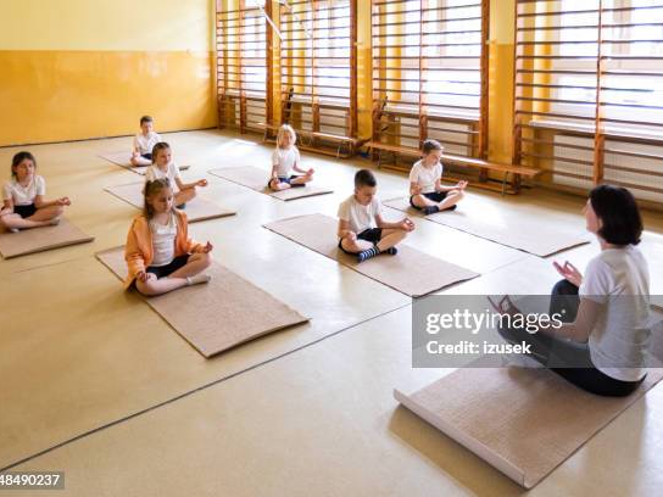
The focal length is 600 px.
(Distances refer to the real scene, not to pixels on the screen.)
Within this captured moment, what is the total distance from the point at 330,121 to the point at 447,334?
5861mm

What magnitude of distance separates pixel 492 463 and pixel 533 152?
14.3 ft

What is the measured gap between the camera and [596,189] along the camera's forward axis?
80.4 inches

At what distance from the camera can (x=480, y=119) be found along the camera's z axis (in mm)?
5953

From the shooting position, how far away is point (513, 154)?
5.72 metres

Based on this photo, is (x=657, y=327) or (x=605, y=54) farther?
(x=605, y=54)

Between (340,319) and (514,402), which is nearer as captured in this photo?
(514,402)

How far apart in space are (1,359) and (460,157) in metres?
4.55

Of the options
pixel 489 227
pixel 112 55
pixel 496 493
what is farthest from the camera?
pixel 112 55

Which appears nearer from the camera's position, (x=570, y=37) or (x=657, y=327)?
(x=657, y=327)

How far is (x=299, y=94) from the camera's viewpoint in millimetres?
8684

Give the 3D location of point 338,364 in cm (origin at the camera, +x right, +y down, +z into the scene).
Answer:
(3, 50, 257)

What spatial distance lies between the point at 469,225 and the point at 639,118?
181 cm

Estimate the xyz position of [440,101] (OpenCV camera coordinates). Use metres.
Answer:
(1.21, -1.63, 6.67)

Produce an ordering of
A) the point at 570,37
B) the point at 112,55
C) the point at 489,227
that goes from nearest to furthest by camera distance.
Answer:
the point at 489,227
the point at 570,37
the point at 112,55

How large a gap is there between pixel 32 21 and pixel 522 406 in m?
8.80

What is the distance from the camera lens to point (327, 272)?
12.0 ft

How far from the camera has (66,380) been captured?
2.49m

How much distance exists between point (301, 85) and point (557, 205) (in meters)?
4.69

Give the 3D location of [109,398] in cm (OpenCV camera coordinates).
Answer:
(-86, 58, 235)

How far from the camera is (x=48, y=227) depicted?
4.57 meters

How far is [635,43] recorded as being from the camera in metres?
4.86

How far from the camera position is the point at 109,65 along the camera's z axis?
30.3 feet
